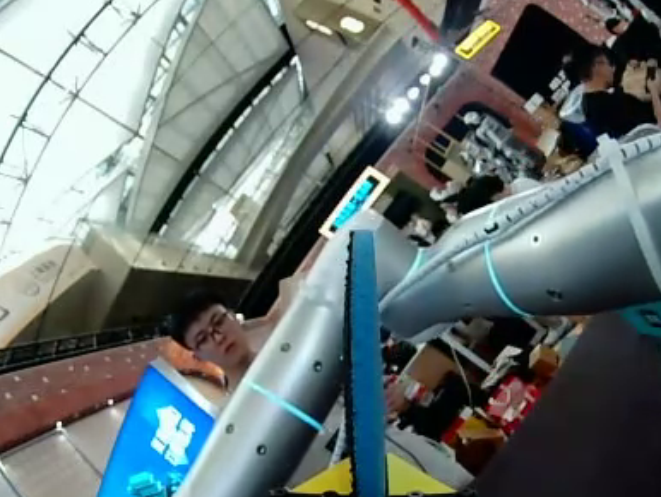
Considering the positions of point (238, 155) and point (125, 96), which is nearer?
point (125, 96)

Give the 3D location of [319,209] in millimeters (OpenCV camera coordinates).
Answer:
(-232, -789, 7340)

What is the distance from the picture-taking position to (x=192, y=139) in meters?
5.489

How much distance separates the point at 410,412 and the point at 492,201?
1563 mm

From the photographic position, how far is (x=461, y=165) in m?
6.128

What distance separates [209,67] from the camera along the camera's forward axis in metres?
4.878

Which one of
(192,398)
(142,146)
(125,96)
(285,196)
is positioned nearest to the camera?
(192,398)

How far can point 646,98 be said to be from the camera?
116.7 cm

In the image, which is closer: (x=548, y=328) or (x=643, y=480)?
(x=643, y=480)

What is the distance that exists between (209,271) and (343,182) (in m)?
3.116

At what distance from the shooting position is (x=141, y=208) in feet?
17.161

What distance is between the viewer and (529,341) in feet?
7.419

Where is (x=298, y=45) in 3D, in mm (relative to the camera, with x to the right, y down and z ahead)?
(-698, -3904, 6095)

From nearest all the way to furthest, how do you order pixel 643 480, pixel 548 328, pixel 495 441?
pixel 643 480 → pixel 495 441 → pixel 548 328

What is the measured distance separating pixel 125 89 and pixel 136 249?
2414 mm

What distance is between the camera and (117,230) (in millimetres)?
4983

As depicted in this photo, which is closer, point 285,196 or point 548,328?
point 548,328

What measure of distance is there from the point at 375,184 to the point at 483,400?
5.559m

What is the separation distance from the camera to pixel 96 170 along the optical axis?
412.6cm

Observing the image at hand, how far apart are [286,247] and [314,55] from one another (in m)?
3.882

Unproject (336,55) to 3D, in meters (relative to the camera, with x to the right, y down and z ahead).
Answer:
(0.004, -3.695, 6.175)

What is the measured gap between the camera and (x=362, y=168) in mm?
7223

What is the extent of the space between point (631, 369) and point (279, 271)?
707.8 cm
